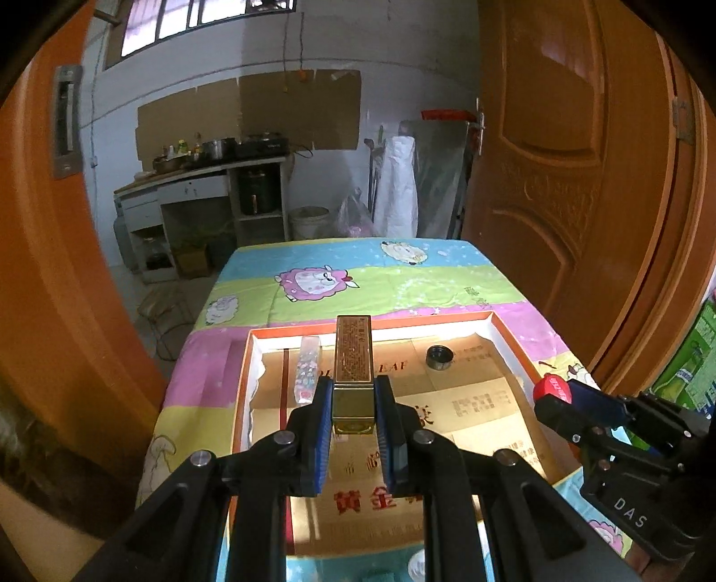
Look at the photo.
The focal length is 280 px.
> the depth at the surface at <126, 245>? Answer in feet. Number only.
5.0
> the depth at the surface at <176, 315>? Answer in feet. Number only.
4.0
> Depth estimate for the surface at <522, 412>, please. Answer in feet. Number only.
0.8
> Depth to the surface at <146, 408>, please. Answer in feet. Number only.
0.7
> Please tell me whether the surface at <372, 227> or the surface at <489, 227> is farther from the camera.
surface at <372, 227>
